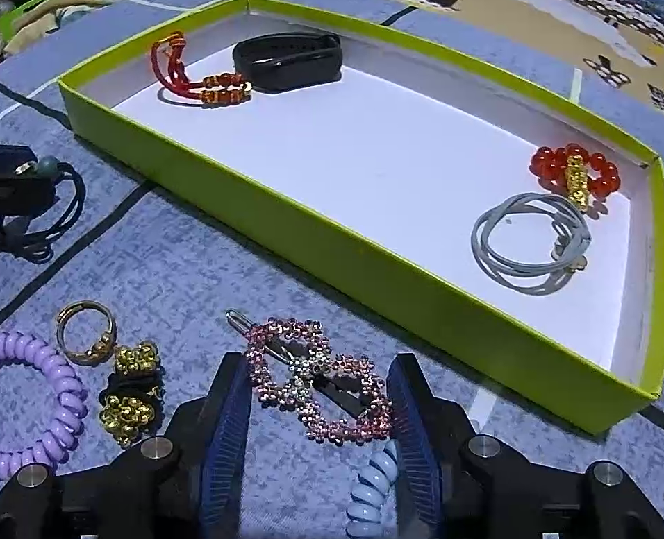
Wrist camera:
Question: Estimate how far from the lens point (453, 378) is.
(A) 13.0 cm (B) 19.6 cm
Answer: A

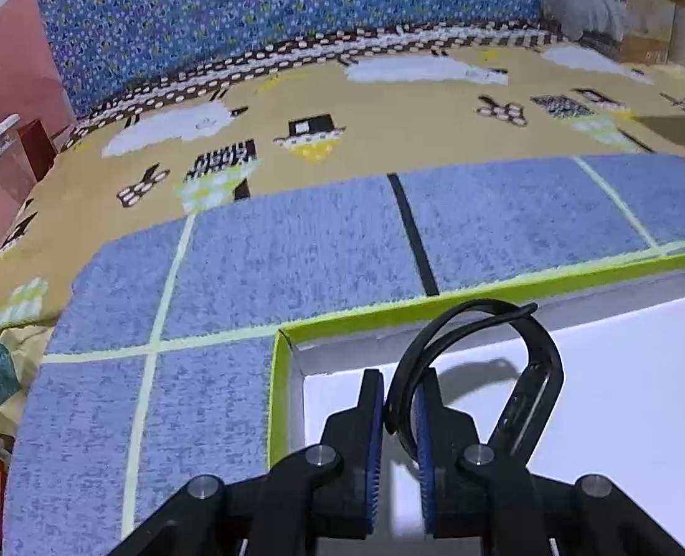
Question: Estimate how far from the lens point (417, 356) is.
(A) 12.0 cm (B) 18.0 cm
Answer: A

